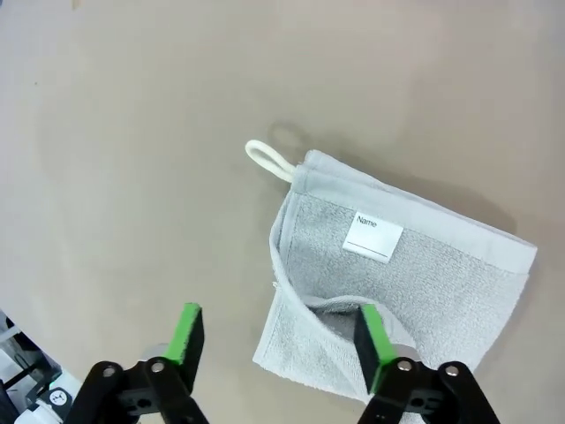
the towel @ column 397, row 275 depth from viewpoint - 190 mm
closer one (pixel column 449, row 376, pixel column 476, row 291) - Pixel column 449, row 376
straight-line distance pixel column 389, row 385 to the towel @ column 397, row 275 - 113 mm
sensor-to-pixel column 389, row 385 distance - 85 mm
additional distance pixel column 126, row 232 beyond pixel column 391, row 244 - 77 mm
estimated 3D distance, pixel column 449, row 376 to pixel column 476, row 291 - 114 mm
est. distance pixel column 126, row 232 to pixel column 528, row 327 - 351 mm
